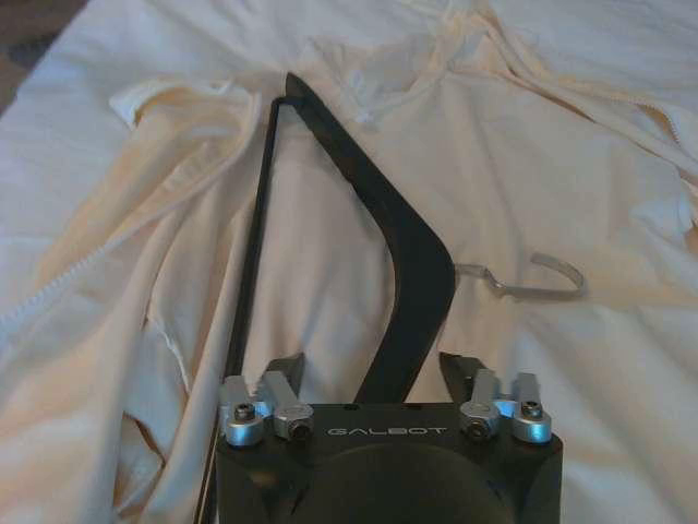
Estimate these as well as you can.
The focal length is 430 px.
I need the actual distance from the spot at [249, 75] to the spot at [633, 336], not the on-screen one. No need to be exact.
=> 39 cm
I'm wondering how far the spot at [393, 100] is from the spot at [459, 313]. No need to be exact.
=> 24 cm
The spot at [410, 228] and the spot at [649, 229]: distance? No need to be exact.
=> 18 cm
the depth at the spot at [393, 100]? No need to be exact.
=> 40 cm
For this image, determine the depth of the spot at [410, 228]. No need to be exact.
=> 29 cm
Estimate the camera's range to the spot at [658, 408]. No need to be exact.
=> 23 cm
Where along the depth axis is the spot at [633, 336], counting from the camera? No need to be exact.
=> 26 cm
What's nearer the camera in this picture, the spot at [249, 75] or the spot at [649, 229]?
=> the spot at [649, 229]
